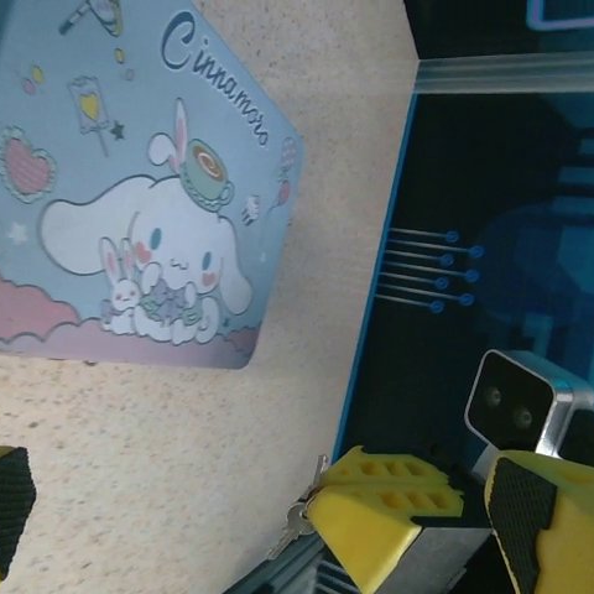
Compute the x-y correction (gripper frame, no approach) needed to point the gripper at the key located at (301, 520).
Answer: Aligning the claw with the key located at (301, 520) in the gripper frame takes 0.019 meters to the right and 0.098 meters down.
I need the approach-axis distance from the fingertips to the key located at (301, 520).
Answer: The approach depth from the fingertips to the key located at (301, 520) is about 0.066 meters.
